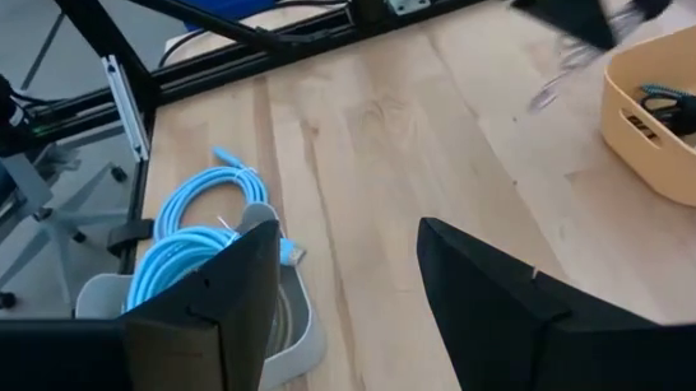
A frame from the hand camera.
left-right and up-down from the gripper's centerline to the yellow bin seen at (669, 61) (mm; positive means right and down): 332, -11
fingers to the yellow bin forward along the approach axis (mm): 300
